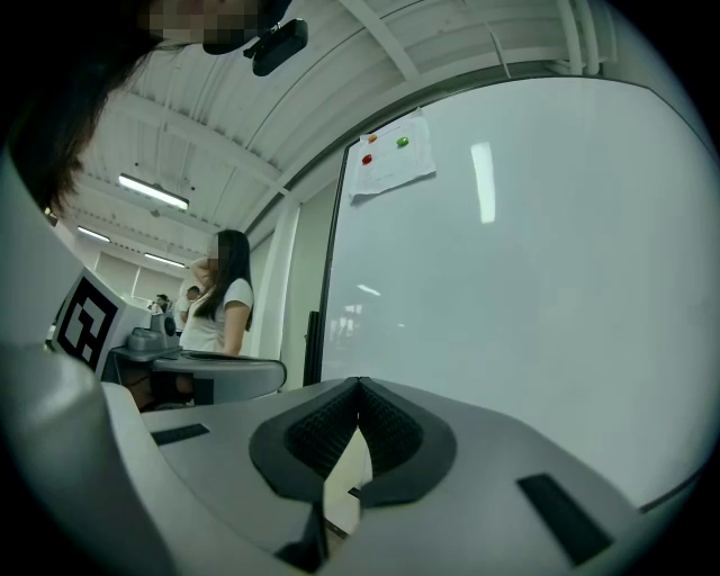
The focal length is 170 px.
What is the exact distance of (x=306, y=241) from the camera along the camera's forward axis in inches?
61.17

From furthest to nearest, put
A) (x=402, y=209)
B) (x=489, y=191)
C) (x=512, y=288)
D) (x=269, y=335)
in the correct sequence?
(x=269, y=335) > (x=402, y=209) > (x=489, y=191) > (x=512, y=288)

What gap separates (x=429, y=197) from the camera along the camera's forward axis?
9.71 inches

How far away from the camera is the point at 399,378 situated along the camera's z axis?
204 millimetres

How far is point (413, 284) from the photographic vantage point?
22.9cm

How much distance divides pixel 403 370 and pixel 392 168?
1.265 feet

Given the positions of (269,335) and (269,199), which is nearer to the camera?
(269,335)

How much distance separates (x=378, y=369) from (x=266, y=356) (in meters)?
1.521

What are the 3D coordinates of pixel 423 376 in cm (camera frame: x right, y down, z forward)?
(7.7, 10.5, 18.6)

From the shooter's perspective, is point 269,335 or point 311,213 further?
point 311,213

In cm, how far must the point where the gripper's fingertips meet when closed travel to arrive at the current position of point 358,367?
15.5

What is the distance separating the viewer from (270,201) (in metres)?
1.993

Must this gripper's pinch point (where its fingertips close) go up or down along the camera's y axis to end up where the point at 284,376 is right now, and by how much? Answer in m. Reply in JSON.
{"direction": "down", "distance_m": 0.023}

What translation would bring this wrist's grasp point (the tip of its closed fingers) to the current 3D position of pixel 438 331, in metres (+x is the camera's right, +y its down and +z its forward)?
(0.101, -0.003, 0.085)

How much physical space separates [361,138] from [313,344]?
1.977ft

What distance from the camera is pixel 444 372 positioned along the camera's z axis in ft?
0.567

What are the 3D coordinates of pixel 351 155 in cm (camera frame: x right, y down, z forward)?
(-2.7, -42.1, 45.0)

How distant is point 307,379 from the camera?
0.296 m

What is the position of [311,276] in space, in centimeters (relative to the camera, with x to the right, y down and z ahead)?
(-40.5, -11.5, 137.1)

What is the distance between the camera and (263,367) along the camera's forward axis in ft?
0.404

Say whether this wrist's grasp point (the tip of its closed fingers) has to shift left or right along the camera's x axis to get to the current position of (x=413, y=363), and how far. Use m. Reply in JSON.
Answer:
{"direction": "right", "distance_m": 0.074}

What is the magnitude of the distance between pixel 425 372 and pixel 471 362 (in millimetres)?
55

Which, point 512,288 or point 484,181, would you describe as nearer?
point 512,288

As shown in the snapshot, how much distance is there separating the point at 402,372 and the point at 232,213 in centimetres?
331.5

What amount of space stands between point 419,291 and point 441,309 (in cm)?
3.9

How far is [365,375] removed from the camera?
237mm

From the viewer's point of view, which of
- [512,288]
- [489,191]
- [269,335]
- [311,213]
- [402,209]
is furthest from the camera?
[311,213]
